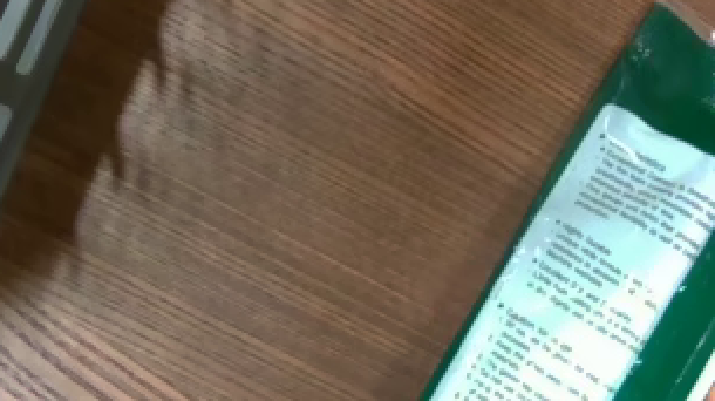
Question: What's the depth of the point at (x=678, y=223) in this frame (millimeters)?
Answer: ~249mm

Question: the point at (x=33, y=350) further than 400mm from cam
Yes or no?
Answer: No

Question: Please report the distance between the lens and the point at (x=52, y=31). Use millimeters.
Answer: ~227mm

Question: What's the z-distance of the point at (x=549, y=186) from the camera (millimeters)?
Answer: ~258mm

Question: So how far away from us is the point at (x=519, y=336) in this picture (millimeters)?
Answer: ~245mm

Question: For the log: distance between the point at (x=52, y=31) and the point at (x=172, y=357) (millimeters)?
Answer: ~112mm

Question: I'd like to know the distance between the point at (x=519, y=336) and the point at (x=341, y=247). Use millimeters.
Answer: ~66mm

